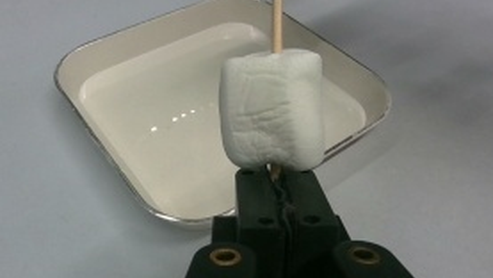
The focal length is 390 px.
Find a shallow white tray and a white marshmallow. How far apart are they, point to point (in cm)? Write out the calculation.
Shallow white tray: at (136, 79), depth ≈ 24.3 cm
White marshmallow: at (269, 82), depth ≈ 9.1 cm
Offset in the image plane ≈ 8.2 cm
Depth offset = 24.3 - 9.1 = 15.2 cm
Total distance = sqrt(offset in the image plane^2 + depth offset^2) = sqrt(8.2^2 + 15.2^2) = 17.3 cm
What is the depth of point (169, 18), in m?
0.26
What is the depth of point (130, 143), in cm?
21.1
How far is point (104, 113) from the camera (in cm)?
22.5
